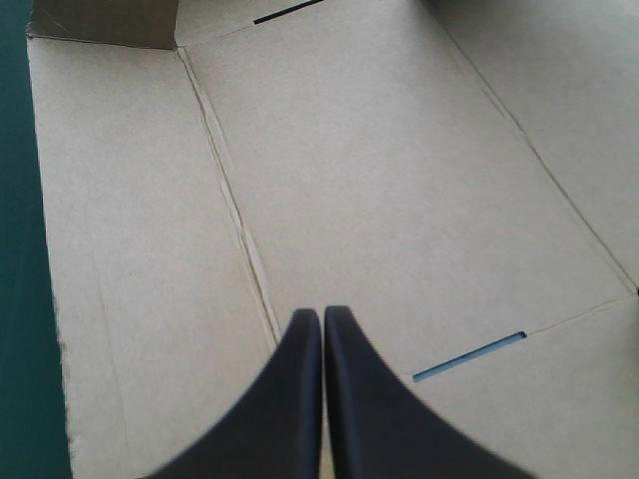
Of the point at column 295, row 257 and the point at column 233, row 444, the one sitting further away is the point at column 295, row 257.
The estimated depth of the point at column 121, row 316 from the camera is 10.5 inches.
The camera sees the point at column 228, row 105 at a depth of 12.9 inches.
